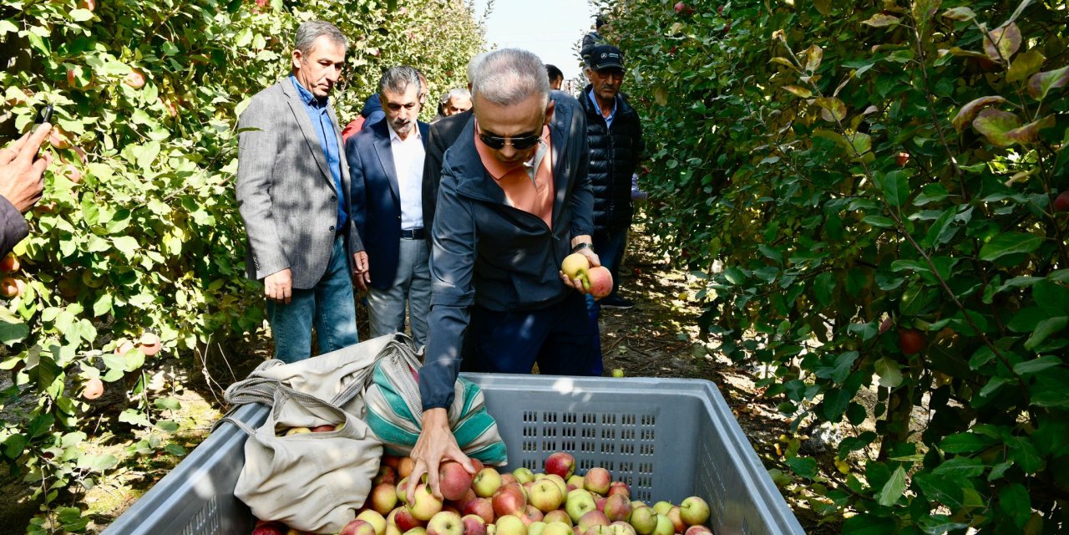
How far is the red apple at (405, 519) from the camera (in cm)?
169.5
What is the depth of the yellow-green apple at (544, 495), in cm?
178.6
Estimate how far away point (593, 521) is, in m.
1.719
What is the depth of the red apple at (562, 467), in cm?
190.0
